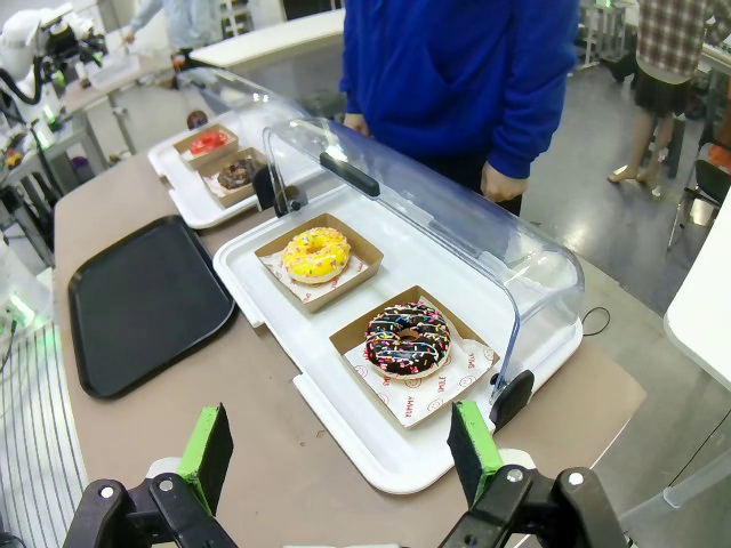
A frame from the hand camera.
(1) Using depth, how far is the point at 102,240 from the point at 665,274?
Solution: 2.05 m
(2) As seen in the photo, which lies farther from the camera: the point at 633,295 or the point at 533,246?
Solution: the point at 633,295
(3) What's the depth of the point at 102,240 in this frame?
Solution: 0.72 m
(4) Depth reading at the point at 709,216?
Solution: 1.75 m
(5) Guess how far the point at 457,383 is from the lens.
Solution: 0.42 m
